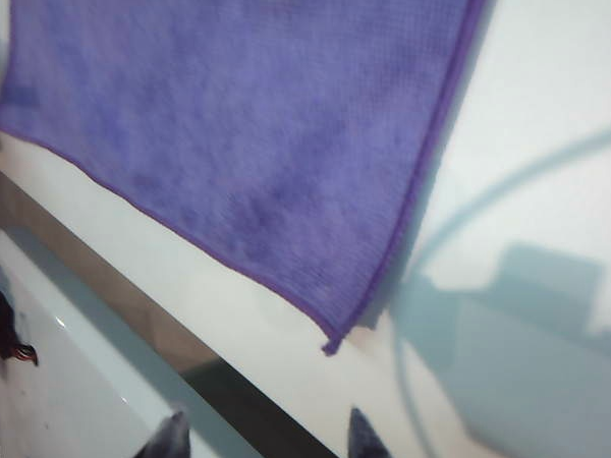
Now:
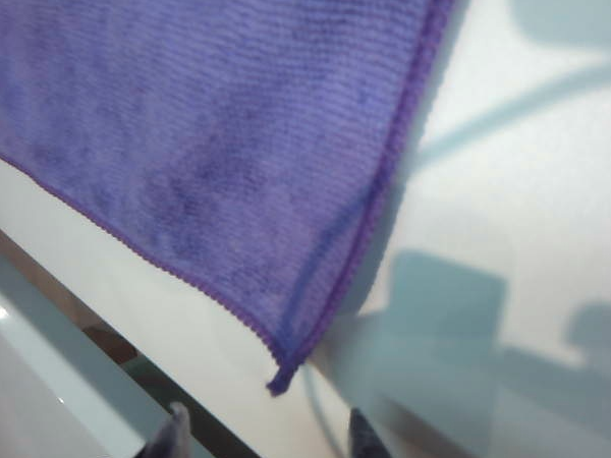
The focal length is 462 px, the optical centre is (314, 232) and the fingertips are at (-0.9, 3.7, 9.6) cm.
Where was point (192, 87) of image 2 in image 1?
[274, 132]
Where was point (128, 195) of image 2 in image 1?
[213, 212]
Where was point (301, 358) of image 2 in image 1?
[349, 328]
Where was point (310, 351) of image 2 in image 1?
[355, 322]
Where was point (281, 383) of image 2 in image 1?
[332, 346]
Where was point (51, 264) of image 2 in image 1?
[133, 273]
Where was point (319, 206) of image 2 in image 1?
[363, 216]
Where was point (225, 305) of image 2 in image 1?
[285, 297]
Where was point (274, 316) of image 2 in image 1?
[325, 302]
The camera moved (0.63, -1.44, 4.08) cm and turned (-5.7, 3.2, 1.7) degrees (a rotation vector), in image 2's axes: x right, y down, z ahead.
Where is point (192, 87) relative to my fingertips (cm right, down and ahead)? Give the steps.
In image 1: (274, 132)
Lens distortion: small
Without the rotation = (274, 132) rotated by (5.7, -3.2, -1.7) degrees = (243, 83)
Disparity in x = 243 - 192 = 51 px
Pixels from centre = 243 - 314 = -71 px
Depth = (focal length × move right - pixels from centre × move ahead) / disparity = (462 × 0.63 - (-71) × 4.08) / 51 = (291.06 - (-289.68)) / 51 = 580.74 / 51 = 11.4 cm
Right of the camera = (x - centre x) × depth / focal length = (192 - 314) × 11.4 / 462 = -3.0 cm
Down from the camera = (y - centre y) × depth / focal length = (87 - 232) × 11.4 / 462 = -3.6 cm
Offset = (right, down, depth) - fingertips = (-3.0, -3.6, 11.4) - (-0.9, 3.7, 9.6) = (-2.1, -7.3, 1.8) cm
Between the fingers? no
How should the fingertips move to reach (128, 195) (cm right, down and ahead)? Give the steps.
In image 1: (213, 212)
Lens distortion: small
Without the rotation = (213, 212) rotated by (5.7, -3.2, -1.7) degrees = (183, 168)
Disparity in x = 183 - 128 = 55 px
Pixels from centre = 183 - 314 = -131 px
Depth = (focal length × move right - pixels from centre × move ahead) / disparity = (462 × 0.63 - (-131) × 4.08) / 55 = (291.06 - (-534.48)) / 55 = 825.54 / 55 = 15.0 cm
Right of the camera = (x - centre x) × depth / focal length = (128 - 314) × 15.0 / 462 = -6.0 cm
Down from the camera = (y - centre y) × depth / focal length = (195 - 232) × 15.0 / 462 = -1.2 cm
Offset = (right, down, depth) - fingertips = (-6.0, -1.2, 15.0) - (-0.9, 3.7, 9.6) = (-5.1, -4.9, 5.4) cm
Between the fingers? no
